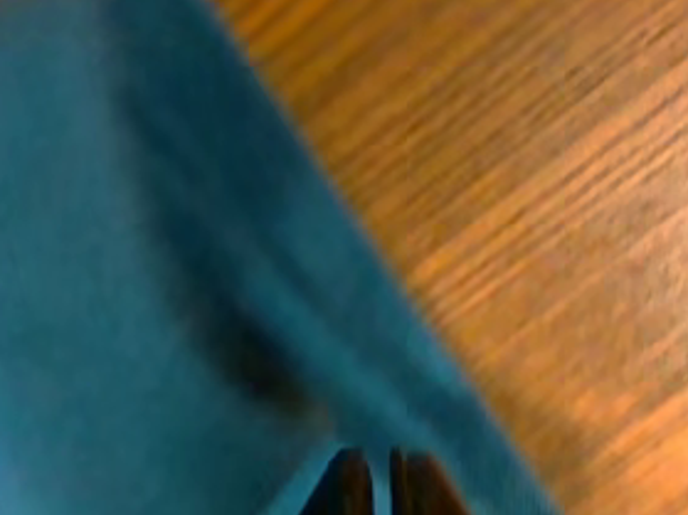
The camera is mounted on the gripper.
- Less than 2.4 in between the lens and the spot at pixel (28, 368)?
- No.
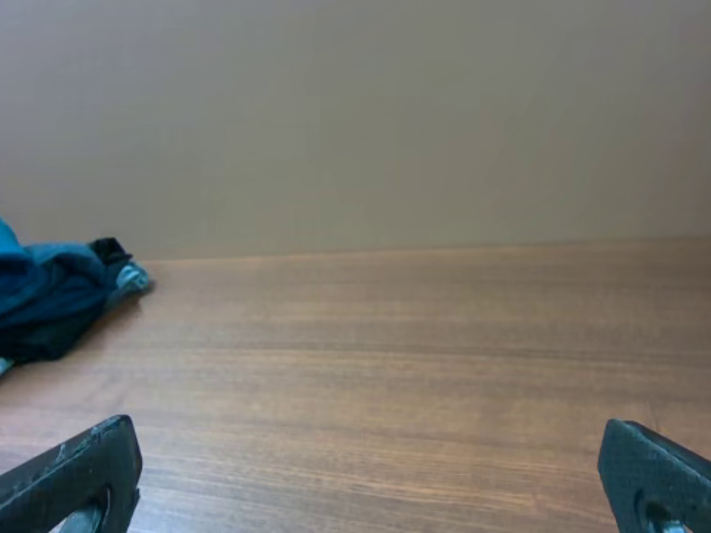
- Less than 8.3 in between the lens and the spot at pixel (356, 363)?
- No.
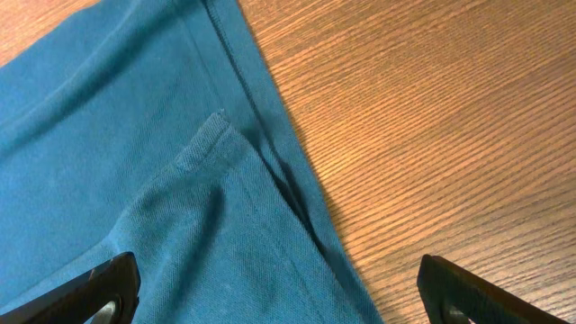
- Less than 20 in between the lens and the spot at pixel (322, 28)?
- Yes.
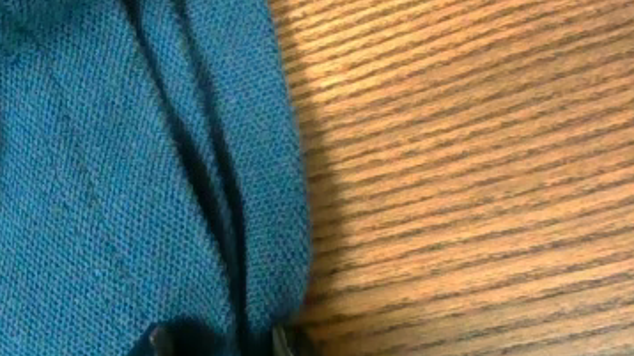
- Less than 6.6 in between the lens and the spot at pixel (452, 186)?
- Yes.
